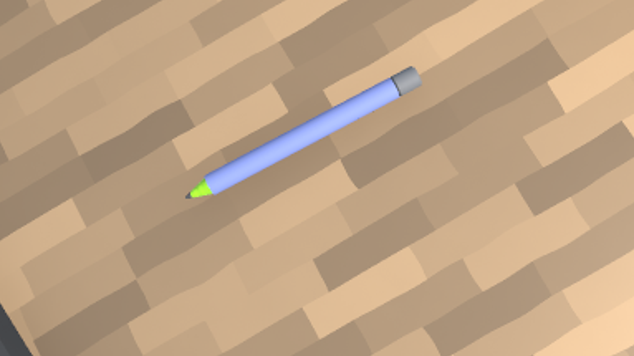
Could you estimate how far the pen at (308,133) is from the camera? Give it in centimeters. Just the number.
31.2
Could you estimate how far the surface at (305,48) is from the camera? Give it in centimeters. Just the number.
33.0
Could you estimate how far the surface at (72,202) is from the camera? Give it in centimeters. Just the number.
33.1
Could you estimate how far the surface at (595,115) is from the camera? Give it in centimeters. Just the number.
30.7
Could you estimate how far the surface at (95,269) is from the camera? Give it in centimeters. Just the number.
32.4
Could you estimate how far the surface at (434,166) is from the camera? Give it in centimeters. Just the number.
31.2
